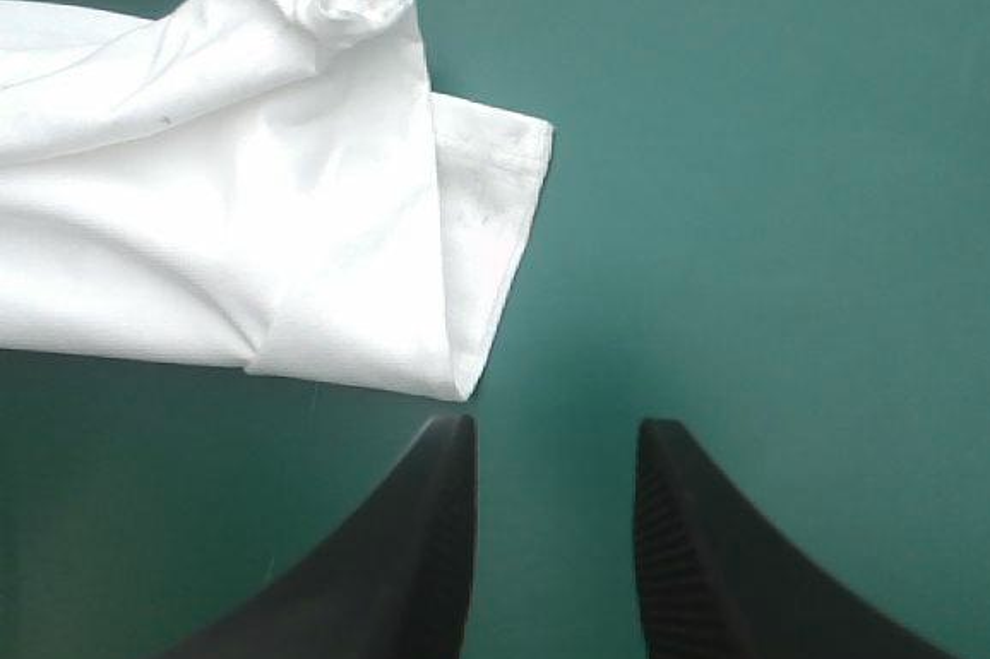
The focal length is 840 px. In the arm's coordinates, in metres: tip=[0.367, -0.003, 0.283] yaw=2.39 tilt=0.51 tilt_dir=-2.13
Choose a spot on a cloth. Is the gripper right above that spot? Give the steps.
Cloth: at (242, 185)
Going straight down, the gripper lands at: (602, 412)
Offset right in the image ≈ -0.129 m
Offset up in the image ≈ 0.079 m
Image right, in the arm's axes = (cos(yaw), sin(yaw)) = (cos(2.39), sin(2.39)) = (-0.731, 0.683)
Image up, in the arm's axes = (-sin(yaw), cos(yaw)) = (-0.683, -0.731)
Move = offset right × image right + offset up × image up = -0.129 × (-0.731, 0.683) + 0.079 × (-0.683, -0.731) = (0.040, -0.146) m
New position = tip + move = (0.367, -0.003) + (0.040, -0.146) = (0.407, -0.149) m
Length of the move = √(0.040² + (-0.146)²) = 0.151 m
Lined up (within 0.02 m)? 0.151 ≥ 0.02, so no
